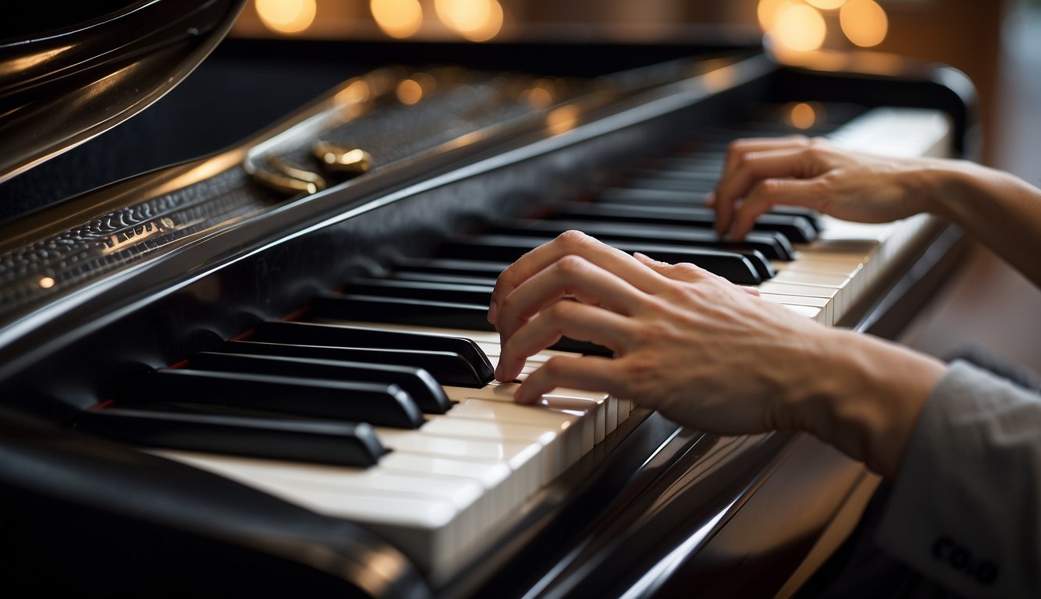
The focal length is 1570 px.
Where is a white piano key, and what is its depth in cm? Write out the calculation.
Position in the image: (360, 505)
Opposite edges: (164, 451), (473, 542)
Span in pixels = √((473 - 164)² + (542 - 451)²) = 322 px
Real span ≈ 8.5 cm
Distance = focal length × real span / span in pixels = 1570 × 8.5 / 322 = 41.4 cm
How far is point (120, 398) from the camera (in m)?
0.491
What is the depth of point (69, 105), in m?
0.566
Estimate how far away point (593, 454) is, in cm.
48.7
